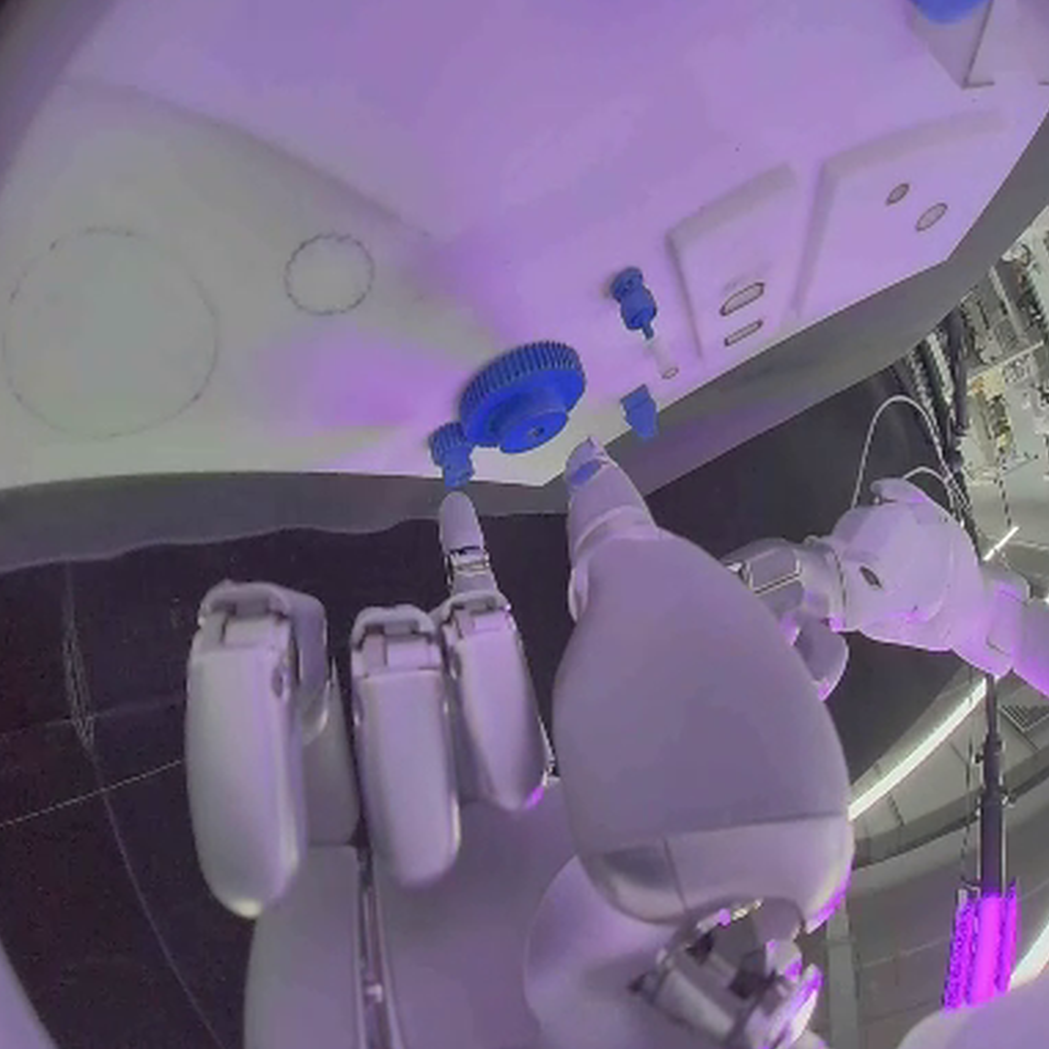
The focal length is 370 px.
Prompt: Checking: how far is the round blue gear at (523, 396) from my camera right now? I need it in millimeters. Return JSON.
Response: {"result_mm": 149}

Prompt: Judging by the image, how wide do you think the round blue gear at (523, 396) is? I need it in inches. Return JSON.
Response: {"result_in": 2}

